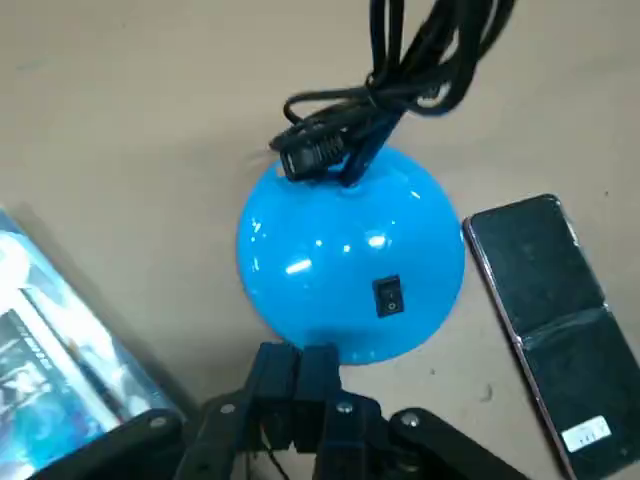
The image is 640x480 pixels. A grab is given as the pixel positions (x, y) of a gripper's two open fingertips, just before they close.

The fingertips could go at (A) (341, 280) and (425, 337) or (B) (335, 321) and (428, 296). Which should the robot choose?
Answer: B

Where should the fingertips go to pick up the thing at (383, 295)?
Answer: [[350, 309], [409, 290]]

